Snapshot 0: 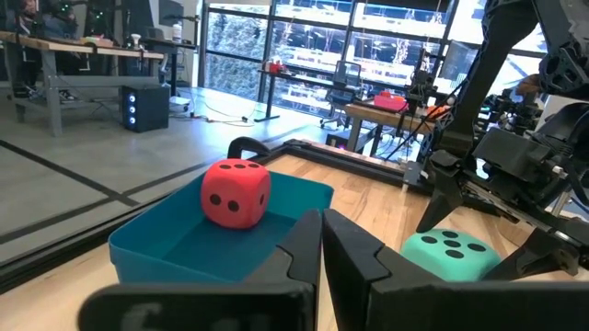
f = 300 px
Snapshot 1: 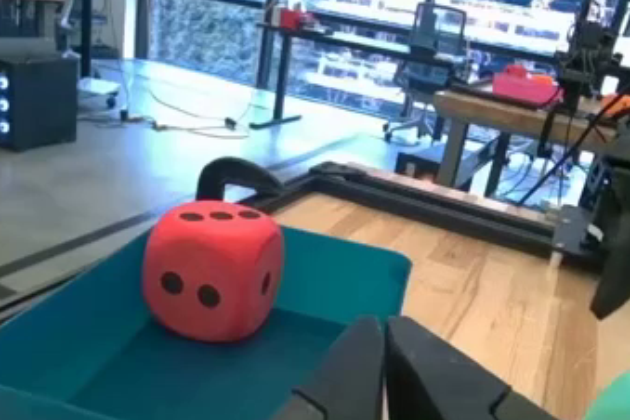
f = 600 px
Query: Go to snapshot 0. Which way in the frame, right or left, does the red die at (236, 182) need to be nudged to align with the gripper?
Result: right
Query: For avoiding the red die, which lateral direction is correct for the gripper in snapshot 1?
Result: right
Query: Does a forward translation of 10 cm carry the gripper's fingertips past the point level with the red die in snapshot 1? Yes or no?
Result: no
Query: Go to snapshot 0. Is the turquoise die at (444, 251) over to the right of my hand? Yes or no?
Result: yes
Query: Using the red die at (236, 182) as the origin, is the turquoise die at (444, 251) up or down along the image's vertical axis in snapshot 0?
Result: down
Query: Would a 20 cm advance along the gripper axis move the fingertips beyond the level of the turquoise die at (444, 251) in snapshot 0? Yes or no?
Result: yes
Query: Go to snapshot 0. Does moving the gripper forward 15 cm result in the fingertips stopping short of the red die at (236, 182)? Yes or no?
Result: yes
